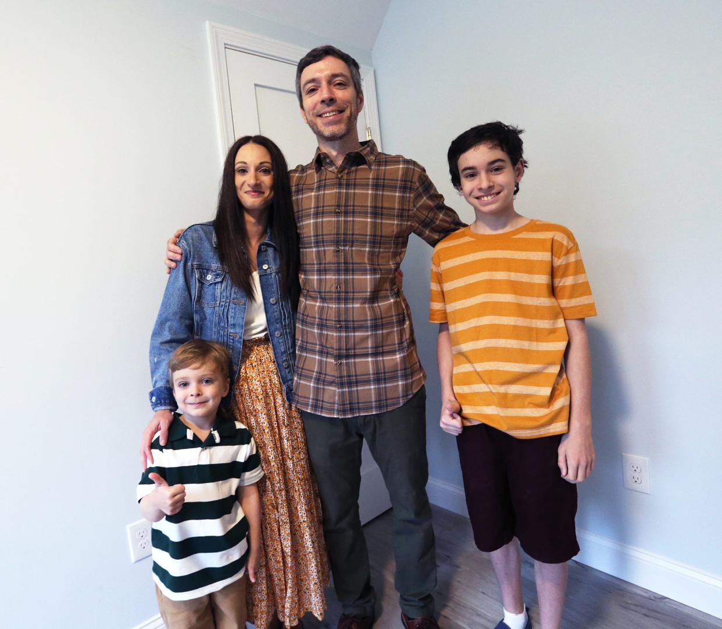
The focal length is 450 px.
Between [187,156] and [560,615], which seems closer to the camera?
[560,615]

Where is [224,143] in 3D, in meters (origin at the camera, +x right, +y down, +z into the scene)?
(-0.50, -0.62, 1.63)

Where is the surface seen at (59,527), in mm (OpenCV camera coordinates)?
(-876, 618, 1302)

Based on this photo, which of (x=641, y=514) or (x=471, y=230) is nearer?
(x=471, y=230)

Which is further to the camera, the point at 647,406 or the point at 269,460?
the point at 647,406

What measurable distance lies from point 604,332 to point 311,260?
104cm

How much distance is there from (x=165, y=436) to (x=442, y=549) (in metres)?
1.27

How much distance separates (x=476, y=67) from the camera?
1.78m

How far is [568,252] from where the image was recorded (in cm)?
112

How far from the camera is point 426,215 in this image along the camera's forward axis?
4.45ft

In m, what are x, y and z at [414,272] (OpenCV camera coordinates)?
(0.25, -0.20, 2.12)

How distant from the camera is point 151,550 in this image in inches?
57.9

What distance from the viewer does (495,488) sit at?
48.0 inches

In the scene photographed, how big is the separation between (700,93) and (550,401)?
100cm

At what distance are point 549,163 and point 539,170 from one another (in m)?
0.04

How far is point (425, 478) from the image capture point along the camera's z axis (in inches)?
53.2

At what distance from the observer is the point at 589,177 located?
1.52 meters

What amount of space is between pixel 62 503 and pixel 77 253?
73 centimetres

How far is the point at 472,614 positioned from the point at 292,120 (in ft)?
6.41

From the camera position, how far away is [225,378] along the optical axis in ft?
3.89

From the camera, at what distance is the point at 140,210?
4.77 feet
